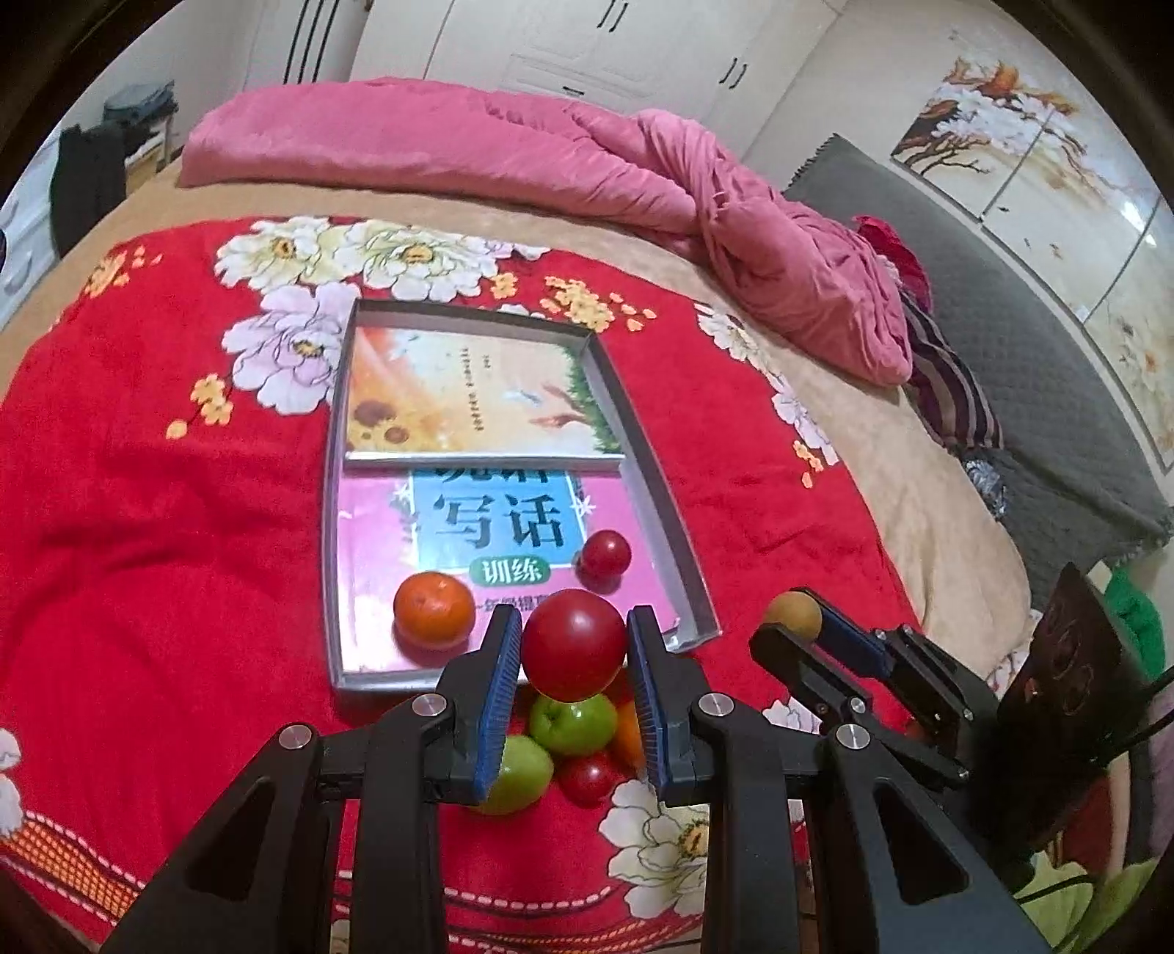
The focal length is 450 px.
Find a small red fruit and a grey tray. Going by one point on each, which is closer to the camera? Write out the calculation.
Small red fruit: pixel (604, 556), depth ≈ 27.7 cm
Grey tray: pixel (665, 499), depth ≈ 32.4 cm
Comparison: 27.7 < 32.4
Answer: small red fruit
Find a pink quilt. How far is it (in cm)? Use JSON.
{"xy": [588, 169], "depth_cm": 61.2}
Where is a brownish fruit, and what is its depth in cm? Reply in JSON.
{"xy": [793, 615], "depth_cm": 15.8}
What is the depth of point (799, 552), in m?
0.389
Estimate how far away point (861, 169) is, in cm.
128.9
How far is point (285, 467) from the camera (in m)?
0.238
